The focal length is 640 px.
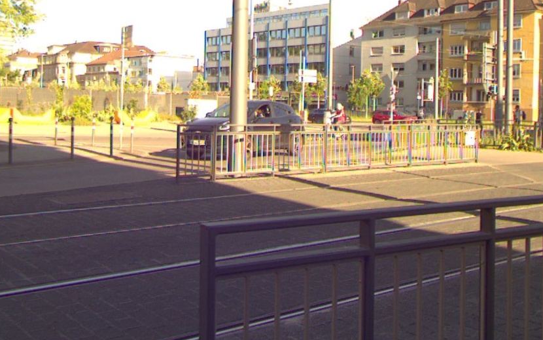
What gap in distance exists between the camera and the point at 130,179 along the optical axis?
10.4 metres

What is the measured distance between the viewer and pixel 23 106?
45.2m

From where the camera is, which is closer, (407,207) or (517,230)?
(517,230)

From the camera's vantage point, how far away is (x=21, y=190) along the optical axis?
29.6 feet

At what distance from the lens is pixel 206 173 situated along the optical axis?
37.9 ft

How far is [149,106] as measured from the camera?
5105 cm

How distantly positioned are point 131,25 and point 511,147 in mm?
12435

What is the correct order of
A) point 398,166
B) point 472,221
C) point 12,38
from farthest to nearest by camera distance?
point 12,38
point 398,166
point 472,221

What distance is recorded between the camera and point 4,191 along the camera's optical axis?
863cm

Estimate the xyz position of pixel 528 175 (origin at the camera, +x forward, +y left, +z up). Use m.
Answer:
(13.60, -5.07, -0.07)

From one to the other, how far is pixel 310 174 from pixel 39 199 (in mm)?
5467

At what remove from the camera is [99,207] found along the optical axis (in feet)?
26.0

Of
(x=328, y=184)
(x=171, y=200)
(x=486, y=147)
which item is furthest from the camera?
(x=486, y=147)

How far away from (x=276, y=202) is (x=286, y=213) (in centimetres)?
93

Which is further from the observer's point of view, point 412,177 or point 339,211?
point 412,177

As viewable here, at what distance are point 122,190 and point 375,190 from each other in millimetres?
4000

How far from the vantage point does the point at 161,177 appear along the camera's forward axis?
10.7 m

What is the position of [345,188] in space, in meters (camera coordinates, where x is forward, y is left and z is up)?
(10.62, -1.16, -0.28)

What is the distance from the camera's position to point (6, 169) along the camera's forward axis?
486 inches

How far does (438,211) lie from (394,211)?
1.89 ft

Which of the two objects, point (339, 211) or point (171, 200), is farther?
point (171, 200)

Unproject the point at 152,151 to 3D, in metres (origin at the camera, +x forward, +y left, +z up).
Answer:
(17.32, 3.28, 0.48)

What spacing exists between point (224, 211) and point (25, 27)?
5485 centimetres
